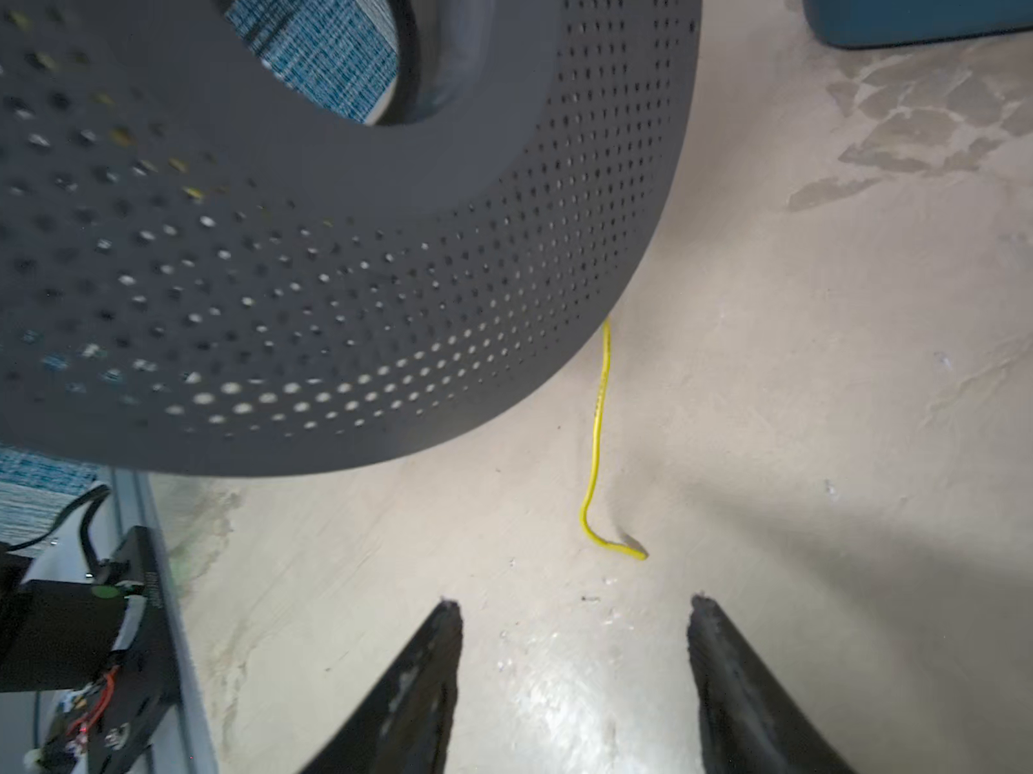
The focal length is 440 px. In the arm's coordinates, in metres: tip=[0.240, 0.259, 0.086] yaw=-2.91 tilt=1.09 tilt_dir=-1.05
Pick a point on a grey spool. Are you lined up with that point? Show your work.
Grey spool: pixel (265, 288)
Spot straight below the gripper: (673, 643)
Offset right in the image ≈ -0.030 m
Offset up in the image ≈ 0.052 m
Image right, in the arm's axes = (cos(yaw), sin(yaw)) = (cos(-2.91), sin(-2.91)) = (-0.973, -0.230)
Image up, in the arm's axes = (-sin(yaw), cos(yaw)) = (0.230, -0.973)
Move = offset right × image right + offset up × image up = -0.030 × (-0.973, -0.230) + 0.052 × (0.230, -0.973) = (0.041, -0.044) m
Target = tip + move = (0.240, 0.259) + (0.041, -0.044) = (0.281, 0.215) m
Length of the move = √(0.041² + (-0.044)²) = 0.060 m
Lined up (within 0.02 m)? 0.060 ≥ 0.02, so no
